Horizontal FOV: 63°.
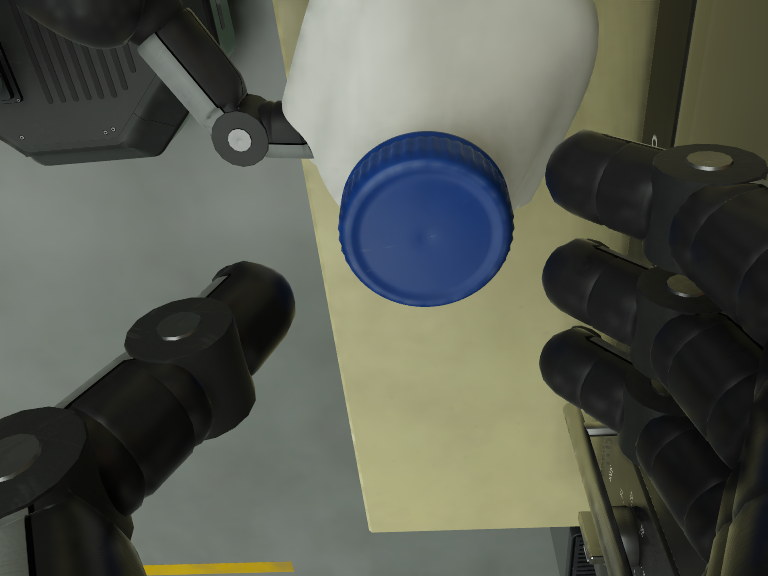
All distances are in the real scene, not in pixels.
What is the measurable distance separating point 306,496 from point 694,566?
1.766 metres

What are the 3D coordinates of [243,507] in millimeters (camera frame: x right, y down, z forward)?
(-448, 699, 2011)

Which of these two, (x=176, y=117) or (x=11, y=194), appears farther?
(x=11, y=194)

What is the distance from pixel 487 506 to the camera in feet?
1.893

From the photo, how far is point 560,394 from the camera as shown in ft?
0.457

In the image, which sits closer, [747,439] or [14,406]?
[747,439]

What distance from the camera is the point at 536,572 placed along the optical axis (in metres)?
2.145

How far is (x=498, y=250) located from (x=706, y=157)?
5.5cm

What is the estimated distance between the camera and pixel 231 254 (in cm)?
149.2

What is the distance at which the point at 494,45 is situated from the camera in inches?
6.50

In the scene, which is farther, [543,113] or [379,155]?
[543,113]

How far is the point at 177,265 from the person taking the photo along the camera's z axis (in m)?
1.515

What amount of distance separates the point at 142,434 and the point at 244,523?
2.136m

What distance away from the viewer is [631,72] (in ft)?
1.185

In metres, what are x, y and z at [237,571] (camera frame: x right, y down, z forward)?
(-0.512, 0.991, 2.206)

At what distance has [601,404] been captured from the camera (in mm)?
129

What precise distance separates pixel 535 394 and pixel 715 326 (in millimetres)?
413

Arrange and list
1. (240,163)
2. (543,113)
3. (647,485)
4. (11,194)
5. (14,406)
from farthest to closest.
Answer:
(14,406), (11,194), (647,485), (240,163), (543,113)

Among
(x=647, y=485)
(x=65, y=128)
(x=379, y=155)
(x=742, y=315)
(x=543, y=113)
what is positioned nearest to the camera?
(x=742, y=315)

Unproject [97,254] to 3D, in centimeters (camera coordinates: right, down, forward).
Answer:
(-68.4, -8.0, 150.6)

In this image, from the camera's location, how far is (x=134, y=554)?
8.3cm

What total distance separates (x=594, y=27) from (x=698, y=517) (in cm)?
13.8

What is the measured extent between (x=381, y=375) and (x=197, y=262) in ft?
3.655
